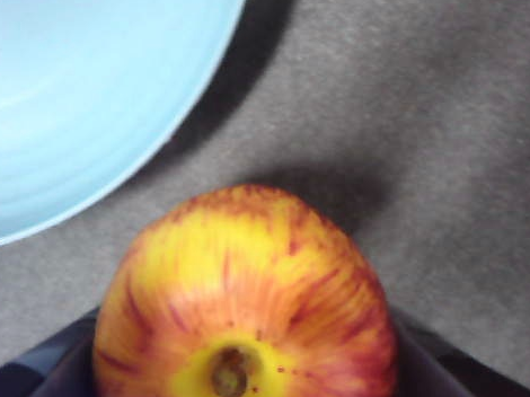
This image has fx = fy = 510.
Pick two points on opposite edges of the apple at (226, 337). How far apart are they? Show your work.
True size ≈ 5.9 cm
Edge pixels: (95, 337), (395, 337)
Size in the image = 395 - 95 = 300 px
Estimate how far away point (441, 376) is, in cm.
9.4
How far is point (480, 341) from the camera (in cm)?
16.1
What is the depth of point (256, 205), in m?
0.10
